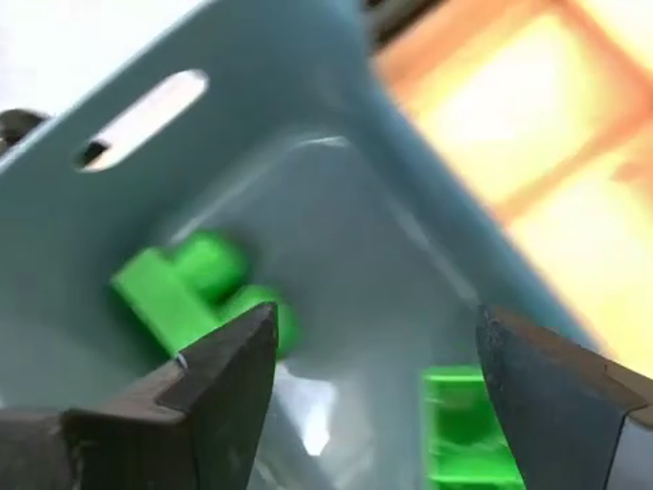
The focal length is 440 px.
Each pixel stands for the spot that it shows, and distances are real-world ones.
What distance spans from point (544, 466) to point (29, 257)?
157mm

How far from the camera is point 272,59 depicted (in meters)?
0.152

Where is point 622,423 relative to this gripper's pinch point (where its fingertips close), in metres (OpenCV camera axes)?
(0.026, 0.004, -0.051)

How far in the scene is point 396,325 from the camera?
0.574 feet

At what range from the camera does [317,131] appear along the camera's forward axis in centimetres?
18.9

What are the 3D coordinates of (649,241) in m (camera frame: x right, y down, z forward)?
(0.129, -0.001, 0.169)

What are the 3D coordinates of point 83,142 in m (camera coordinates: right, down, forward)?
(-0.074, -0.031, 0.137)

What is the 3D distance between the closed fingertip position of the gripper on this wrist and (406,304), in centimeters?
6.8

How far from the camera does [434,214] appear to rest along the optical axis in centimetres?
17.4

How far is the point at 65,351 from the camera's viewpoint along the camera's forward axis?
0.150 meters

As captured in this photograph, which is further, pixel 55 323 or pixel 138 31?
pixel 138 31

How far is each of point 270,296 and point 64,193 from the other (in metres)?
0.081

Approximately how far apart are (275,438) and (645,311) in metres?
0.157

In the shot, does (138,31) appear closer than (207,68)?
No

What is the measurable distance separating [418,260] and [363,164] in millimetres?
47

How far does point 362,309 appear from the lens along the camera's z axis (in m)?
0.177

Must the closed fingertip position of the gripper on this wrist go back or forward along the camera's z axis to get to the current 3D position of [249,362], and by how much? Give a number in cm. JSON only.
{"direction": "back", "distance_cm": 2.8}

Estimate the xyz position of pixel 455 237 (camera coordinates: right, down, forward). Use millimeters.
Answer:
(51, -3, 172)

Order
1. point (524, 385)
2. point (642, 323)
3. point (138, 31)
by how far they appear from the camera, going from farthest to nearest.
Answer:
point (138, 31)
point (642, 323)
point (524, 385)

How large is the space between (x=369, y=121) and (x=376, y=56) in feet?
0.153

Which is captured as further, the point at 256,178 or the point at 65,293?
the point at 256,178

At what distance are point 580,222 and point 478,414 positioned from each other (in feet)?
0.288

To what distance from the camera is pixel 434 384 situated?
15.4cm

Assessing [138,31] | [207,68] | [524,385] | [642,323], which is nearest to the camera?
[524,385]

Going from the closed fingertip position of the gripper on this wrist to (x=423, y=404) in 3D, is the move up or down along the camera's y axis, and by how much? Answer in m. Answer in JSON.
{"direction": "down", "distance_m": 0.043}

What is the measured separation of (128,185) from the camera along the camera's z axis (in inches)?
6.43

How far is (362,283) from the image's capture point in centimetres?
17.8
